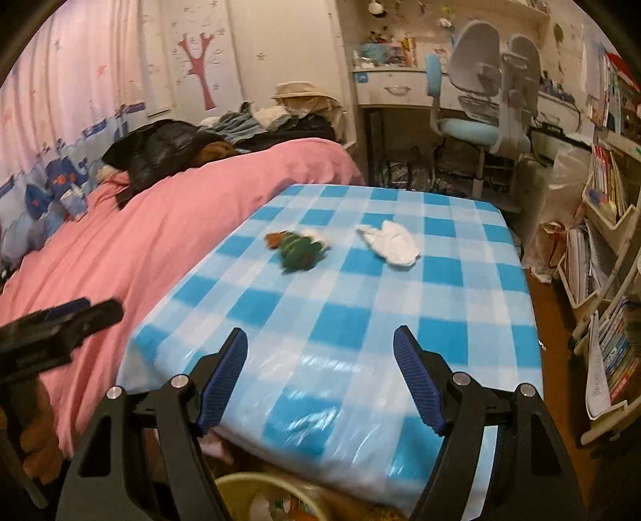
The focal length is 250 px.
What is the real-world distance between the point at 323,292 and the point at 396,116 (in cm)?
163.8

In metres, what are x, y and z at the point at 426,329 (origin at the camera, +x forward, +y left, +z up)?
(0.231, -0.108, -0.062)

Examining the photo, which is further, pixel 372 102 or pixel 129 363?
pixel 372 102

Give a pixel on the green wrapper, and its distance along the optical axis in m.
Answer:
(298,252), 0.333 m

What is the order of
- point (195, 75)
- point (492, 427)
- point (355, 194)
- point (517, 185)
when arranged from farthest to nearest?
point (195, 75)
point (517, 185)
point (355, 194)
point (492, 427)

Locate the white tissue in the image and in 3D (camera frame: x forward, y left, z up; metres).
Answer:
(395, 242), at (0.343, -0.107, 0.038)

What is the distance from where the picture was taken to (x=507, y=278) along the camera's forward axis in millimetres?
260

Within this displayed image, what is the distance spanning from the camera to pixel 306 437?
163 mm

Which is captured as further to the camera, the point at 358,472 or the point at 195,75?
the point at 195,75

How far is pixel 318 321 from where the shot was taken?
26.1cm

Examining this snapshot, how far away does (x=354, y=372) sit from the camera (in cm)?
20.8

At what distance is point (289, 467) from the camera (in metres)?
0.159

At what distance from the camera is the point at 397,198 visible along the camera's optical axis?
465 mm

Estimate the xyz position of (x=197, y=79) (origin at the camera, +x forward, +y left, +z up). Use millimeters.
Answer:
(1107, 810, 1249)

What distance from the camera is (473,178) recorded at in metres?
1.210

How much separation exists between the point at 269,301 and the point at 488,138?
86.1cm

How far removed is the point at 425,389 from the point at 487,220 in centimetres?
41.7

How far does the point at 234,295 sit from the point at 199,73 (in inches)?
65.16

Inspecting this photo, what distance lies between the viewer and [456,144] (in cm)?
126.4
